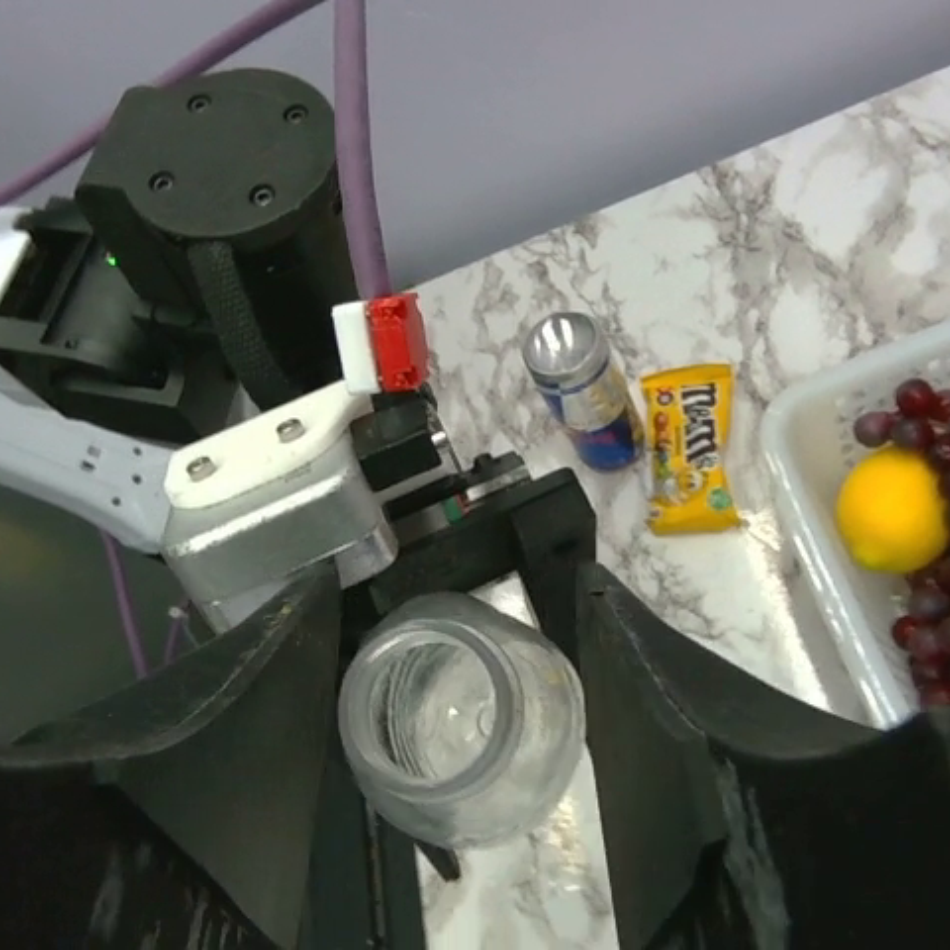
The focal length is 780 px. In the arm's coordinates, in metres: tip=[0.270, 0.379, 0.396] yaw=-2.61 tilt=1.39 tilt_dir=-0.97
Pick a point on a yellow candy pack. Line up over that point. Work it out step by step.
Yellow candy pack: pixel (689, 446)
Spot straight below the gripper: (692, 800)
Gap right in the image ≈ 0.030 m
Gap up in the image ≈ 0.225 m
Image right, in the arm's axes = (cos(yaw), sin(yaw)) = (cos(-2.61), sin(-2.61)) = (-0.862, -0.507)
Image up, in the arm's axes = (-sin(yaw), cos(yaw)) = (0.507, -0.862)
Move = gap right × image right + gap up × image up = 0.030 × (-0.862, -0.507) + 0.225 × (0.507, -0.862) = (0.088, -0.209) m
New position = tip + move = (0.270, 0.379) + (0.088, -0.209) = (0.358, 0.170) m
Distance to move = √(0.088² + (-0.209)²) = 0.227 m
Lined up already (within 0.02 m)? 0.227 ≥ 0.02, so no
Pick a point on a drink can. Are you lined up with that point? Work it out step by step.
Drink can: pixel (580, 386)
Spot straight below the gripper: (692, 800)
Gap right in the image ≈ -0.023 m
Gap up in the image ≈ 0.223 m
Image right, in the arm's axes = (cos(yaw), sin(yaw)) = (cos(-2.61), sin(-2.61)) = (-0.862, -0.507)
Image up, in the arm's axes = (-sin(yaw), cos(yaw)) = (0.507, -0.862)
Move = gap right × image right + gap up × image up = -0.023 × (-0.862, -0.507) + 0.223 × (0.507, -0.862) = (0.133, -0.181) m
New position = tip + move = (0.270, 0.379) + (0.133, -0.181) = (0.403, 0.198) m
Distance to move = √(0.133² + (-0.181)²) = 0.225 m
Lined up (within 0.02 m)? 0.225 ≥ 0.02, so no
